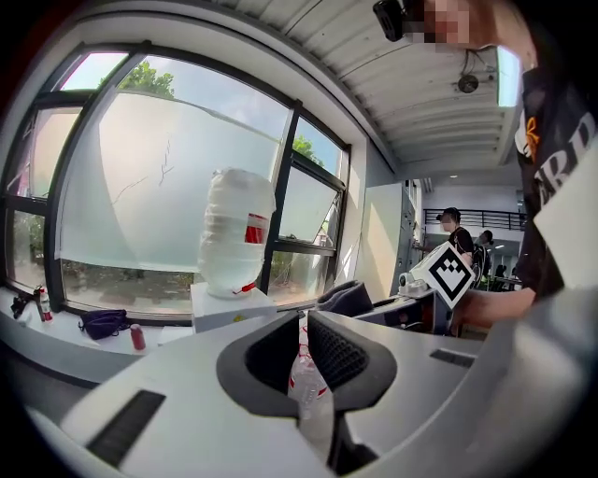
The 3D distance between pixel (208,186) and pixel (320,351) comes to 113 centimeters.
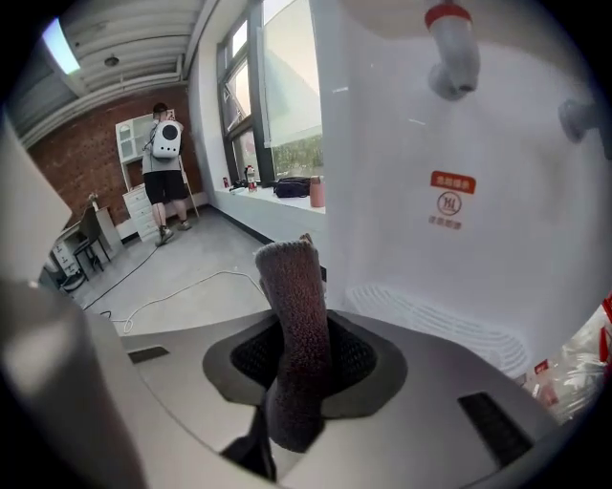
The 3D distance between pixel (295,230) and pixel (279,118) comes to 96 centimeters.
